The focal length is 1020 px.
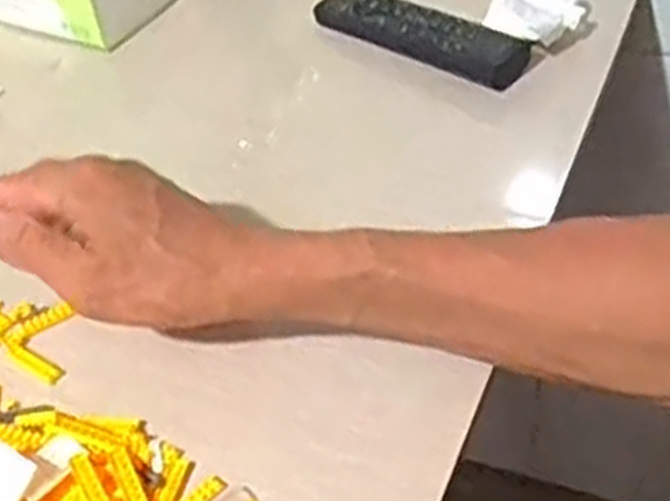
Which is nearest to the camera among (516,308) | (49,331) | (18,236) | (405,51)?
(516,308)

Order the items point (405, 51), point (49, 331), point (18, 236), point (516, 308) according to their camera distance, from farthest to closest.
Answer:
point (405, 51) > point (49, 331) > point (18, 236) > point (516, 308)

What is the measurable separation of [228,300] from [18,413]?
115 millimetres

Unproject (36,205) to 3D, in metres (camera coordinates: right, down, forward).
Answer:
(-0.132, -0.020, 0.459)

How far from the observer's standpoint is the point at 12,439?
0.444 m

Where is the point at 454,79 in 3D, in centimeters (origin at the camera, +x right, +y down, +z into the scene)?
(7.2, -10.2, 61.2)

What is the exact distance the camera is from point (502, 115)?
1.964ft

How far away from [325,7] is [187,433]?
33.7cm

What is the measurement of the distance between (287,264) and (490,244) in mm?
84

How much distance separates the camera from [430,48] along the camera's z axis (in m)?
0.626

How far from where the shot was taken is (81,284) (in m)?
0.440

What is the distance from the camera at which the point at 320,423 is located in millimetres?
445

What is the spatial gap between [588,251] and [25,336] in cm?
27.3

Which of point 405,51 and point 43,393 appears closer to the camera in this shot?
point 43,393

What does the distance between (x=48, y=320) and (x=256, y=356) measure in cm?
10.8

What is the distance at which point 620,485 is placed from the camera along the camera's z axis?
1.079 meters

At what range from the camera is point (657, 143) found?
788mm

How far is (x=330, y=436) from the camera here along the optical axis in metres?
0.440

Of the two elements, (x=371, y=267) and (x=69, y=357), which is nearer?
(x=371, y=267)

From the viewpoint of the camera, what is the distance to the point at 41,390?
474 millimetres

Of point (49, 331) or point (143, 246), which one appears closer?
point (143, 246)

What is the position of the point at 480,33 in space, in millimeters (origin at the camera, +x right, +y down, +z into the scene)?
(89, -132, 622)

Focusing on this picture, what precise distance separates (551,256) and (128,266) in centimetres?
17.5
